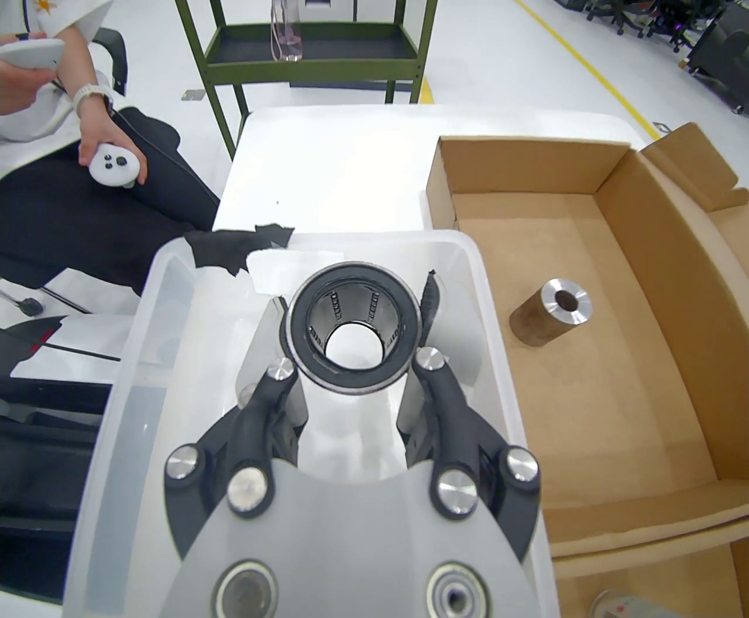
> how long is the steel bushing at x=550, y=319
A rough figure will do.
approximately 6 centimeters
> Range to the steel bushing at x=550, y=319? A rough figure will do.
approximately 20 centimeters
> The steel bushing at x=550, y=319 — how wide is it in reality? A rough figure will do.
approximately 4 centimeters
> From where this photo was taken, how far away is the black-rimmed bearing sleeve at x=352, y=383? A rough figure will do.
approximately 10 centimeters
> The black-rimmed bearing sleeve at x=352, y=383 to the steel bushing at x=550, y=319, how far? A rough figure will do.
approximately 17 centimeters
